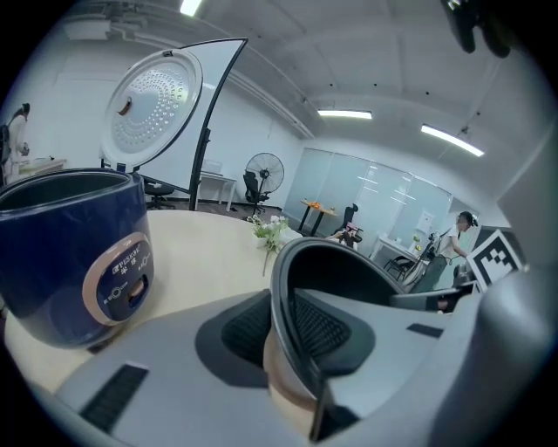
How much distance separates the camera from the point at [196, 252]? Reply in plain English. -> 0.35 meters.
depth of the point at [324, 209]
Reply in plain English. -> Roughly 2.84 meters from the viewpoint.
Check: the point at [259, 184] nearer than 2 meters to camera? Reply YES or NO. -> NO
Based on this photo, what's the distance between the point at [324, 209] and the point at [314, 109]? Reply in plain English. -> About 2.66 meters.
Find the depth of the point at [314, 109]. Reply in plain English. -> Looks like 2.70 meters.
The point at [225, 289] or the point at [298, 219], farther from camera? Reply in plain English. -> The point at [298, 219] is more distant.
